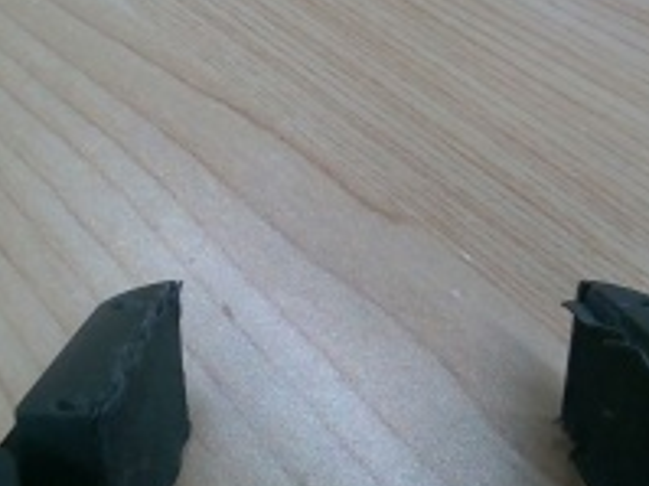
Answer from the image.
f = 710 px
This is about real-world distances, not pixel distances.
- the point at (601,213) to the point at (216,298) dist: 7 centimetres
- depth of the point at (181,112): 14 centimetres
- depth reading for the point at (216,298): 12 centimetres
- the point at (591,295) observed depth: 9 centimetres
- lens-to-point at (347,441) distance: 10 centimetres
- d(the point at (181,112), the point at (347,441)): 7 centimetres
